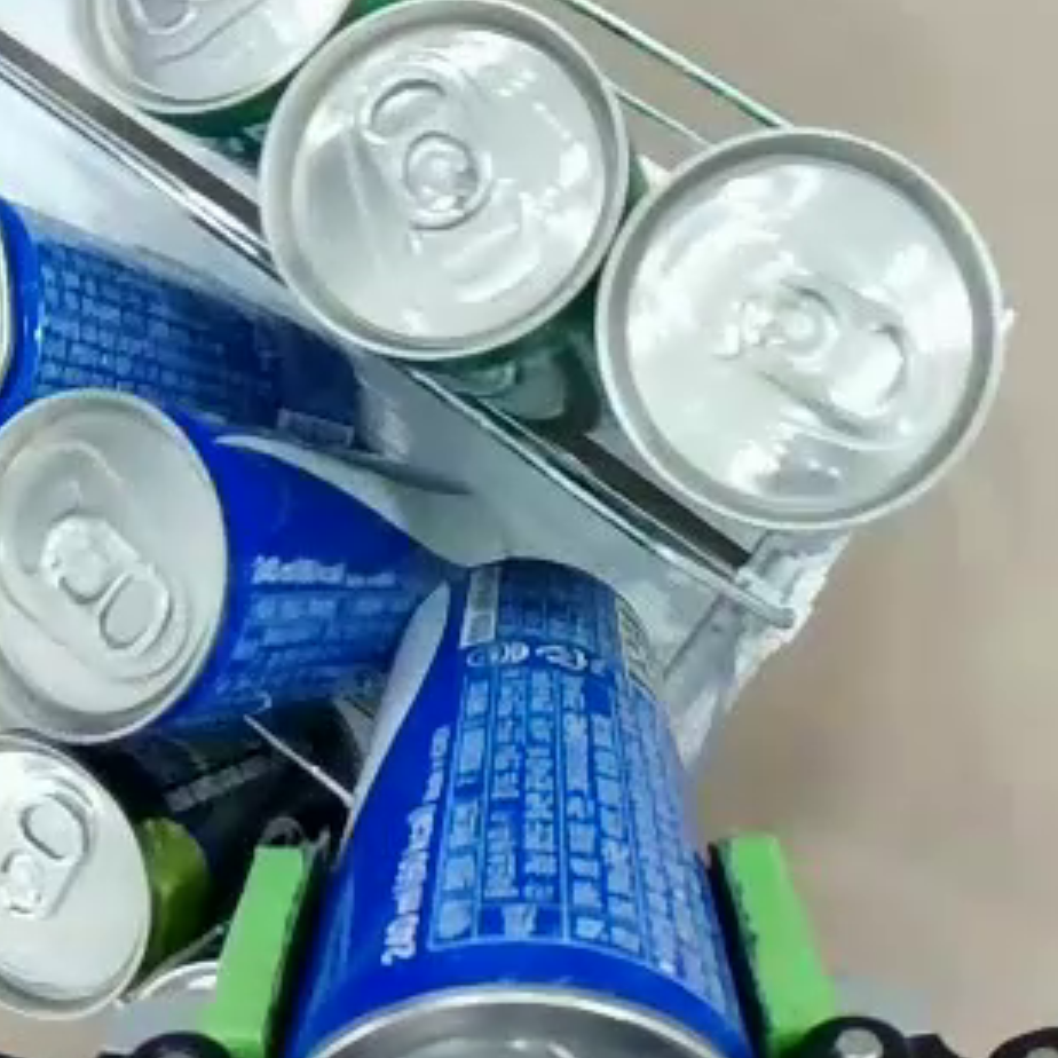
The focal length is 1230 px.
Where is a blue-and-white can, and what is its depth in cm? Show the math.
Location: (163, 568)
Opposite edges: (165, 730), (243, 431)
Apparent span = sqrt((243 - 165)**2 + (730 - 431)**2) = 309 px
Actual span ~ 4.5 cm
Distance = focal length * actual span / apparent span = 1230 * 4.5 / 309 = 17.9 cm
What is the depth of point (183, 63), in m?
0.174
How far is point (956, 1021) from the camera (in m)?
0.285
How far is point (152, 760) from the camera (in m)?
0.214
